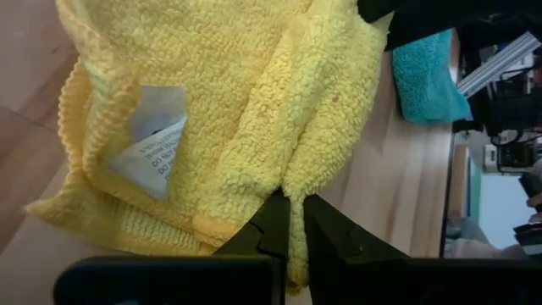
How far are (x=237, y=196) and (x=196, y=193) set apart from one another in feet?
0.06

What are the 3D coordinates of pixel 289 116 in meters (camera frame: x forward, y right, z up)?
(0.102, 0.006, 0.014)

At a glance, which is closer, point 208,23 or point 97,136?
point 97,136

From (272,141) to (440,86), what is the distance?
0.790 feet

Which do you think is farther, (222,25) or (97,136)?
(222,25)

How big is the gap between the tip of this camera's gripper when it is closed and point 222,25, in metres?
0.08

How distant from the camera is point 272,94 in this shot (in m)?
0.11

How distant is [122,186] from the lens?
3.48 inches

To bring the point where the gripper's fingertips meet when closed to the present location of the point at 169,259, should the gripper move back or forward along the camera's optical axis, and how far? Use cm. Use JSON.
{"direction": "back", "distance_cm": 7.5}

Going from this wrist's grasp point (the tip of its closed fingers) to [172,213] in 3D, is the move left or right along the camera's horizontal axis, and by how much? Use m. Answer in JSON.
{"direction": "left", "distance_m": 0.046}

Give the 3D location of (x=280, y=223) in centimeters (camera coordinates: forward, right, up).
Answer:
(7.4, 0.2, -1.9)

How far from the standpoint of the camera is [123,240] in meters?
0.09

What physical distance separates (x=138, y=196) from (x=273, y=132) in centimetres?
5.1

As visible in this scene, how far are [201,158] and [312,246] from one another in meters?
0.05

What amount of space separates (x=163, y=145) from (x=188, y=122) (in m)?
0.01

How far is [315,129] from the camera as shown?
10.5 cm

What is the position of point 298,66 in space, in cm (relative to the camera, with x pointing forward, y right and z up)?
(10.9, 1.0, 3.5)

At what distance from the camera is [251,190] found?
9.7cm

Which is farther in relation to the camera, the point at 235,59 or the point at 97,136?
the point at 235,59

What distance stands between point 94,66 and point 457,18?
0.17 m

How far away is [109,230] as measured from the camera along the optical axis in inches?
3.54

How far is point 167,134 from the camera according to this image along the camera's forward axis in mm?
96

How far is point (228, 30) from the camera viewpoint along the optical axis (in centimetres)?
11.6

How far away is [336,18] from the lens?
11.5 centimetres

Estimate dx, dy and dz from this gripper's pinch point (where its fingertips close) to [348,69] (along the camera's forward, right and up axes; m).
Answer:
(0.005, 0.021, 0.055)
